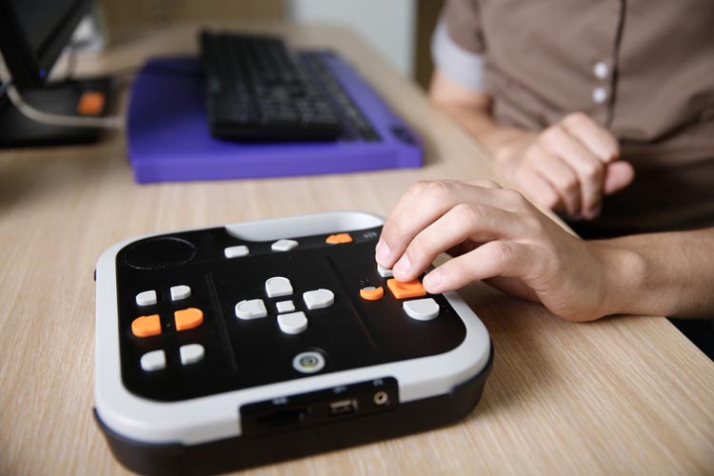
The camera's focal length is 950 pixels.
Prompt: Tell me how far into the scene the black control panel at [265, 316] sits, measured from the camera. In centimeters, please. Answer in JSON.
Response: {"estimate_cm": 57.7}

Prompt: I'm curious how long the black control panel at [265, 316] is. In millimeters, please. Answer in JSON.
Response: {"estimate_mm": 208}

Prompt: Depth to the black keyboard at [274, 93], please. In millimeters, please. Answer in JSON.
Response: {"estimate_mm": 866}

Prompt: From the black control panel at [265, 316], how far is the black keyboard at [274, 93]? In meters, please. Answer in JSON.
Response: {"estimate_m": 0.340}

